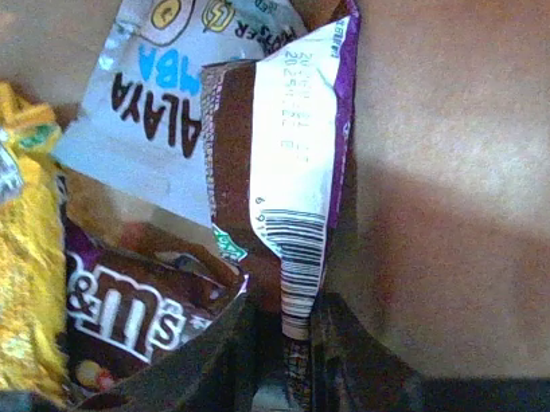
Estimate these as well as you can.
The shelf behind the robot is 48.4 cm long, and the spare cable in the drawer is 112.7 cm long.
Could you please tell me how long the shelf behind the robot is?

48.4 cm

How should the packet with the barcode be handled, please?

Grip it gently so that the thin wrapper doesn't tear and the contents aren't crushed.

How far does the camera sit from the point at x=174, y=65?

6.5in

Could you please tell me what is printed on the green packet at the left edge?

That packet is mainly yellow, not green.

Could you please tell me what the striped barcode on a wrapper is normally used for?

Scanning the product at checkout

